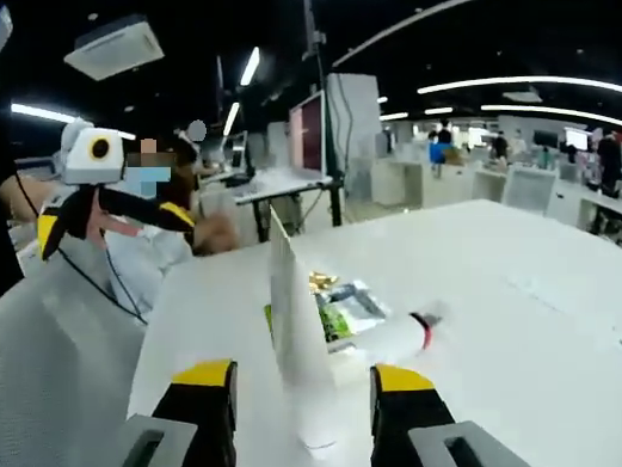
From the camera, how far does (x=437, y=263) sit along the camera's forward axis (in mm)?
440

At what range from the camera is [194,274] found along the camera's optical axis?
505mm

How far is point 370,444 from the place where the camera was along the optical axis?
0.492 feet

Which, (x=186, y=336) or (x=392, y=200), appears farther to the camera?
(x=392, y=200)

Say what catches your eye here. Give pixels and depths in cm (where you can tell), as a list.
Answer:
- bottle (392,337): 22.9 cm
- tube (296,320): 8.8 cm
- white mesh chair (28,357)

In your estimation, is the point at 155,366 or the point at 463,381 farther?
the point at 155,366

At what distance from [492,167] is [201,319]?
281.5 centimetres

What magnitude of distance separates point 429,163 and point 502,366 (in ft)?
9.808

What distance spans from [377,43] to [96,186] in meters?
4.427

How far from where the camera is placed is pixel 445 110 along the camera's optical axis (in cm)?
457.7

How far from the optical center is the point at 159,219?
9.59 inches

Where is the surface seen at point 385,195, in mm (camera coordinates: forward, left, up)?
(3759, -1141, 596)

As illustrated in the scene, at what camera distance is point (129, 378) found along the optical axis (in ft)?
0.745

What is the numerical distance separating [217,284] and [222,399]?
0.412 meters

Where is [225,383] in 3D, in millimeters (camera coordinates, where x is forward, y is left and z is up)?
(78, 32, -55)

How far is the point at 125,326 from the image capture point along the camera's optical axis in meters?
0.288

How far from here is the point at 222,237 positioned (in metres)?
1.699

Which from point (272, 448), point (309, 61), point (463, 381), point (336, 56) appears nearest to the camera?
point (272, 448)
